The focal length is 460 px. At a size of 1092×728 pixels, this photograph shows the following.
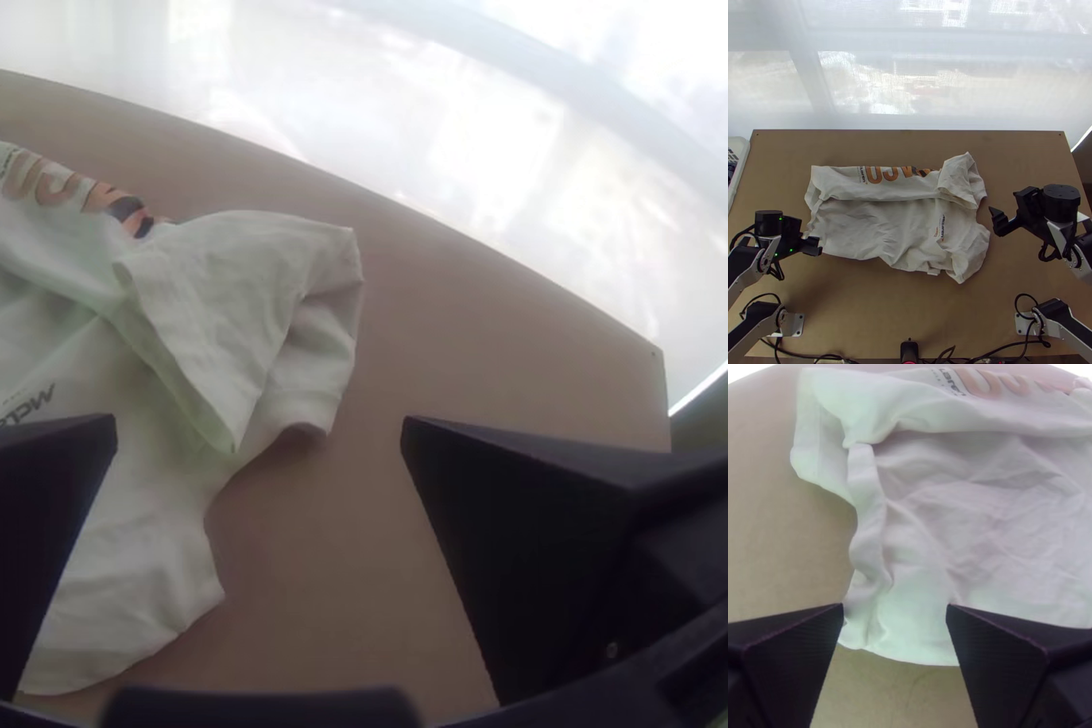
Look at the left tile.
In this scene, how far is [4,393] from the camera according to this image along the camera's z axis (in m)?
0.247

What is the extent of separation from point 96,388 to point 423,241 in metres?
0.339

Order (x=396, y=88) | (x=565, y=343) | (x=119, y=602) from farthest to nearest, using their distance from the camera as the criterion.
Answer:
1. (x=396, y=88)
2. (x=565, y=343)
3. (x=119, y=602)

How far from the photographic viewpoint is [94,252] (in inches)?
12.22

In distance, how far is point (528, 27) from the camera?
17.91 inches

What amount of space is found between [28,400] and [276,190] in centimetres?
32.0

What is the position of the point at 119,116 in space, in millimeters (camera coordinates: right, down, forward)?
(-297, -310, 461)

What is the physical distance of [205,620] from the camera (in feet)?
0.755

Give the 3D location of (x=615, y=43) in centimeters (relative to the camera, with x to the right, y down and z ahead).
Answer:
(35.1, -37.8, 42.2)

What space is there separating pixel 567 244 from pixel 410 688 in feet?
2.113

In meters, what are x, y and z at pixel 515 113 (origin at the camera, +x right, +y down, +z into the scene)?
(0.230, -0.334, 0.557)

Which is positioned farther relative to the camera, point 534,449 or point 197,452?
point 197,452

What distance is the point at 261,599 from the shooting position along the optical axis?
248 mm

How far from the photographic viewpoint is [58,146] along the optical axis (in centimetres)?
40.4

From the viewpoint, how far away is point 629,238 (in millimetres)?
618

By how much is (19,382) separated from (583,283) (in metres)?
0.767

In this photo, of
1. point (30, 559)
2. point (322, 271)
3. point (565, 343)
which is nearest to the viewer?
point (30, 559)

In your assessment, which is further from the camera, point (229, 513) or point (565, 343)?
point (565, 343)

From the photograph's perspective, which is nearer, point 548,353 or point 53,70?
point 548,353

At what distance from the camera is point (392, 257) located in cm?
43.8

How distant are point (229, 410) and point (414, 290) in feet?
0.735

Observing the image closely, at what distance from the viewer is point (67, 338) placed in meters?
0.282
